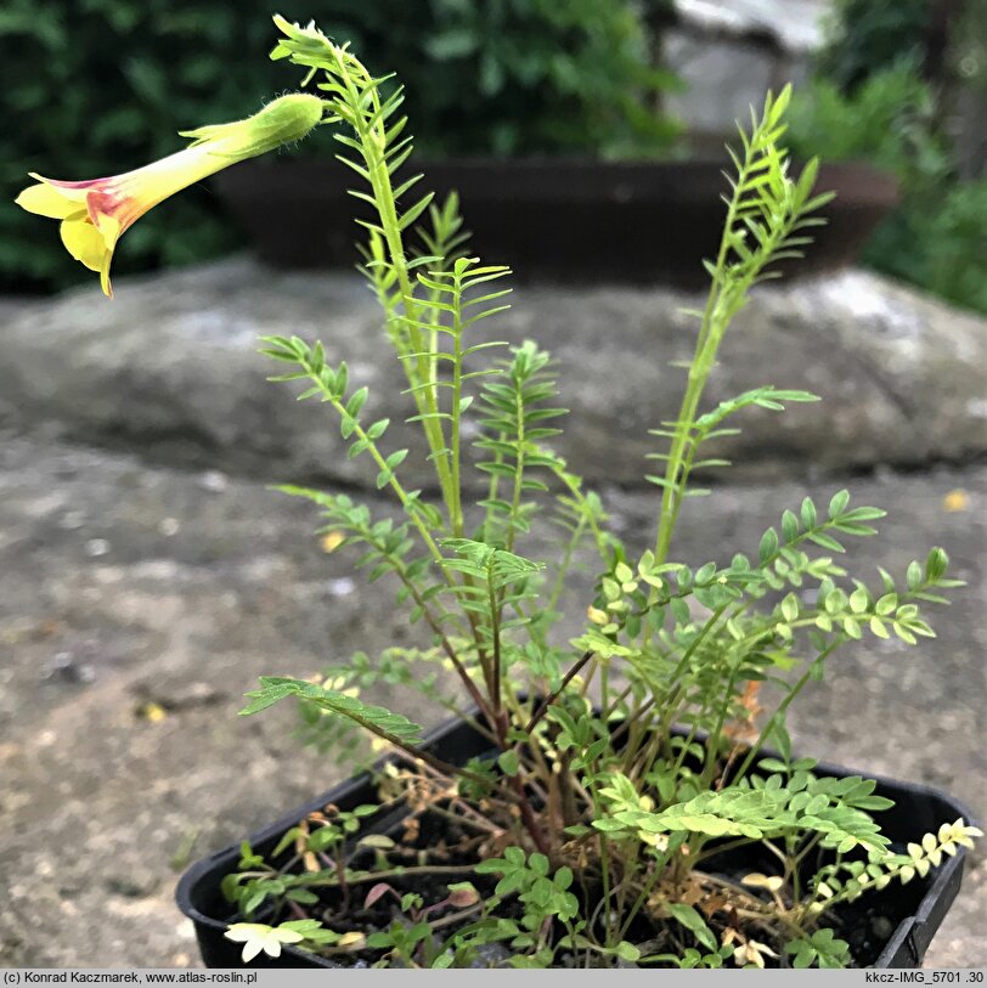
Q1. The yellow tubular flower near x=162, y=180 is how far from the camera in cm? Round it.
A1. around 22 cm

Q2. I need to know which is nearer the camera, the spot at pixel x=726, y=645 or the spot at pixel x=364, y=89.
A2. the spot at pixel x=364, y=89

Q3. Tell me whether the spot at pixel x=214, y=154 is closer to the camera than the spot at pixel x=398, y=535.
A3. yes

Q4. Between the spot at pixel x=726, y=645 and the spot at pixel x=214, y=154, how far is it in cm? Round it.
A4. around 12 cm

